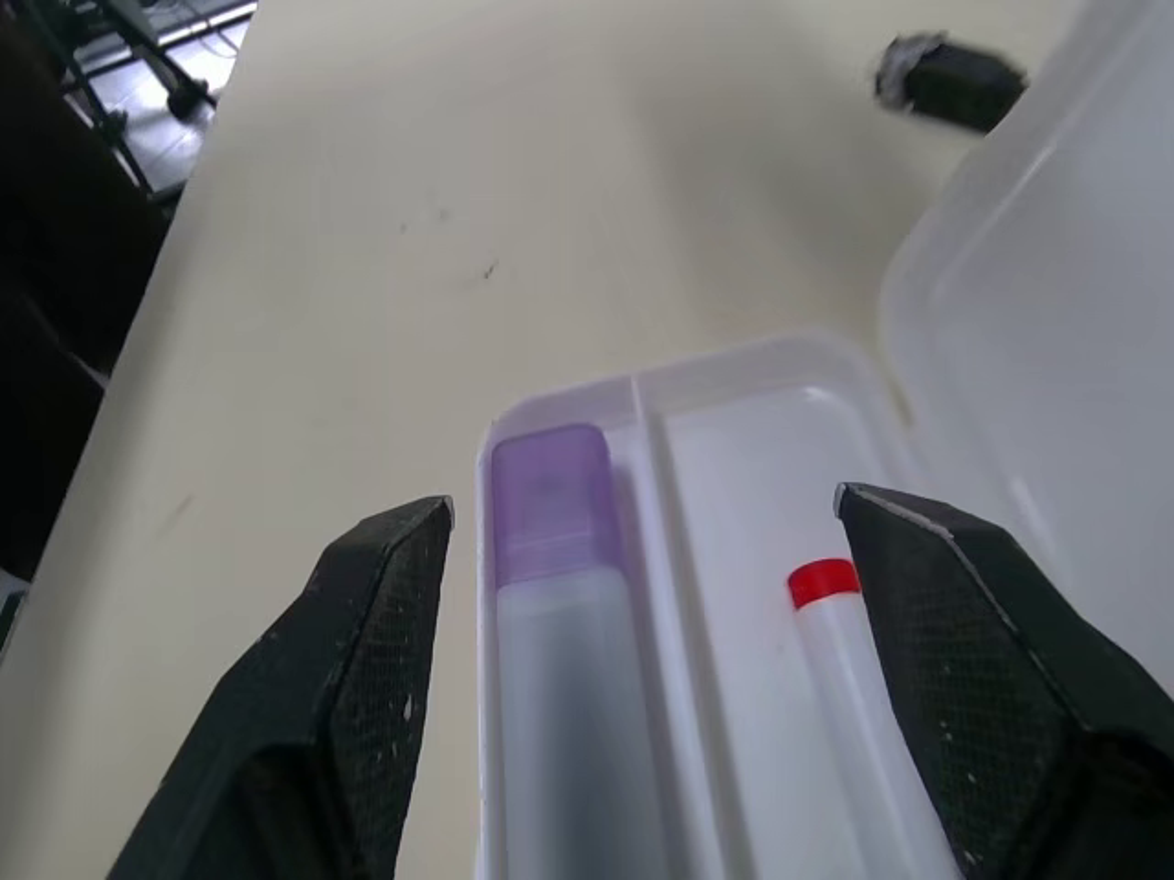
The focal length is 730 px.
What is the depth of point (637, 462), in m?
0.164
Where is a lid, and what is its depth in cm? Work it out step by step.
Location: (556, 527)
Opposite edges: (493, 511), (613, 495)
Apparent size = √((613 - 493)² + (511 - 495)²) = 121 px
Actual size ≈ 2.7 cm
Depth = focal length × actual size / apparent size = 730 × 2.7 / 121 = 16.3 cm
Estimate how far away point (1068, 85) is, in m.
0.122
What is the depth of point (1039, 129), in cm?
13.0
